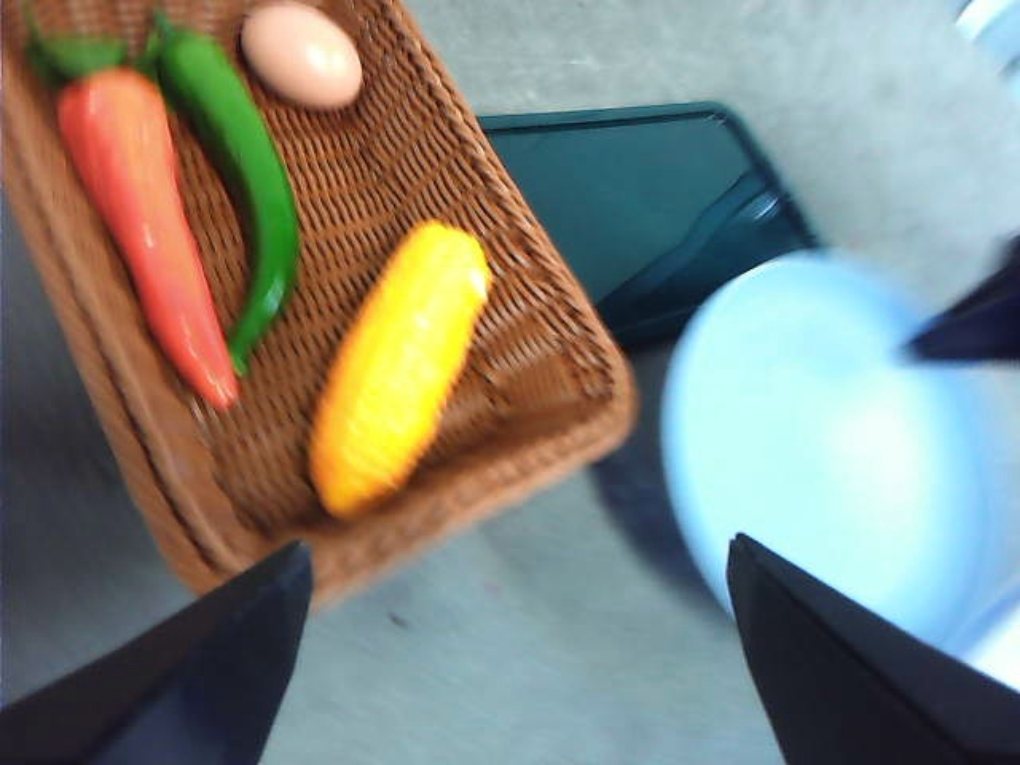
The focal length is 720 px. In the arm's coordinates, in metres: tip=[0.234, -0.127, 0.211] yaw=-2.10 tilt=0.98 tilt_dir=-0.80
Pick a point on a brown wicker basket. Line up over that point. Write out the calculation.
Brown wicker basket: at (544, 399)
Spot straight below the gripper: (339, 722)
Offset right in the image: about 0.071 m
Offset up in the image: about 0.134 m
Image right, in the arm's axes = (cos(yaw), sin(yaw)) = (cos(-2.10), sin(-2.10)) = (-0.505, -0.863)
Image up, in the arm's axes = (-sin(yaw), cos(yaw)) = (0.863, -0.505)
Move = offset right * image right + offset up * image up = 0.071 * (-0.505, -0.863) + 0.134 * (0.863, -0.505) = (0.080, -0.129) m
Target = tip + move = (0.234, -0.127) + (0.080, -0.129) = (0.314, -0.256) m
Distance to move = sqrt(0.080^2 + (-0.129)^2) = 0.152 m
Already lined up (within 0.02 m)? 0.152 >= 0.02, so no
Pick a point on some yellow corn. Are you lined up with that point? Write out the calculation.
Yellow corn: at (399, 365)
Spot straight below the gripper: (339, 722)
Offset right in the image: about -0.003 m
Offset up in the image: about 0.120 m
Image right, in the arm's axes = (cos(yaw), sin(yaw)) = (cos(-2.10), sin(-2.10)) = (-0.505, -0.863)
Image up, in the arm's axes = (-sin(yaw), cos(yaw)) = (0.863, -0.505)
Move = offset right * image right + offset up * image up = -0.003 * (-0.505, -0.863) + 0.120 * (0.863, -0.505) = (0.105, -0.058) m
Target = tip + move = (0.234, -0.127) + (0.105, -0.058) = (0.339, -0.185) m
Distance to move = sqrt(0.105^2 + (-0.058)^2) = 0.120 m
Lined up (within 0.02 m)? 0.120 >= 0.02, so no
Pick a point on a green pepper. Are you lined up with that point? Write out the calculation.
Green pepper: at (203, 86)
Spot straight below the gripper: (339, 722)
Offset right in the image: about -0.102 m
Offset up in the image: about 0.245 m
Image right, in the arm's axes = (cos(yaw), sin(yaw)) = (cos(-2.10), sin(-2.10)) = (-0.505, -0.863)
Image up, in the arm's axes = (-sin(yaw), cos(yaw)) = (0.863, -0.505)
Move = offset right * image right + offset up * image up = -0.102 * (-0.505, -0.863) + 0.245 * (0.863, -0.505) = (0.263, -0.036) m
Target = tip + move = (0.234, -0.127) + (0.263, -0.036) = (0.497, -0.163) m
Distance to move = sqrt(0.263^2 + (-0.036)^2) = 0.265 m
Lined up (within 0.02 m)? 0.265 >= 0.02, so no
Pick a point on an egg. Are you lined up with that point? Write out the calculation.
Egg: at (306, 59)
Spot straight below the gripper: (339, 722)
Offset right in the image: about -0.062 m
Offset up in the image: about 0.281 m
Image right, in the arm's axes = (cos(yaw), sin(yaw)) = (cos(-2.10), sin(-2.10)) = (-0.505, -0.863)
Image up, in the arm's axes = (-sin(yaw), cos(yaw)) = (0.863, -0.505)
Move = offset right * image right + offset up * image up = -0.062 * (-0.505, -0.863) + 0.281 * (0.863, -0.505) = (0.274, -0.088) m
Target = tip + move = (0.234, -0.127) + (0.274, -0.088) = (0.508, -0.215) m
Distance to move = sqrt(0.274^2 + (-0.088)^2) = 0.288 m
Lined up (within 0.02 m)? 0.288 >= 0.02, so no
